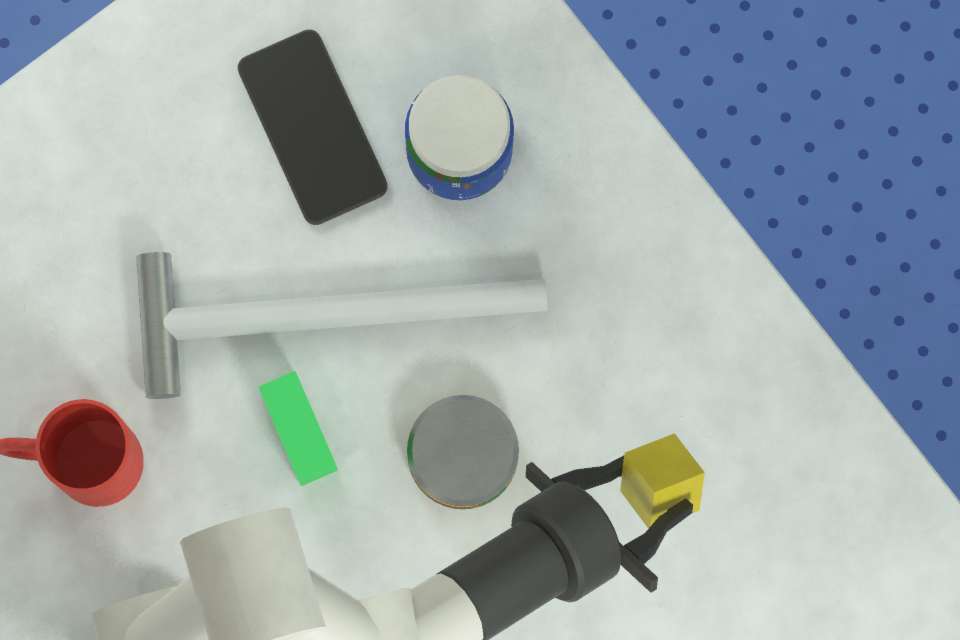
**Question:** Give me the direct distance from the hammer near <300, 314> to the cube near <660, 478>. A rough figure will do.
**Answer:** approx. 0.4 m

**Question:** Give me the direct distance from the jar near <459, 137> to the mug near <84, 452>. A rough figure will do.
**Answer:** approx. 0.4 m

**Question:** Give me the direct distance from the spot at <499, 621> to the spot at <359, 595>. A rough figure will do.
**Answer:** approx. 0.3 m

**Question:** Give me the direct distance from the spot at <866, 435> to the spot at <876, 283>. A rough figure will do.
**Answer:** approx. 0.9 m

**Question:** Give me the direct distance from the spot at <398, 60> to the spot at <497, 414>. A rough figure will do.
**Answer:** approx. 0.3 m

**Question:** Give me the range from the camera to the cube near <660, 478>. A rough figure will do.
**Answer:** approx. 2.3 m

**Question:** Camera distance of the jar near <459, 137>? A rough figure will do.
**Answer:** approx. 2.5 m

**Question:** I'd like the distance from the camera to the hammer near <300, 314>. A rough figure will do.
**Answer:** approx. 2.6 m

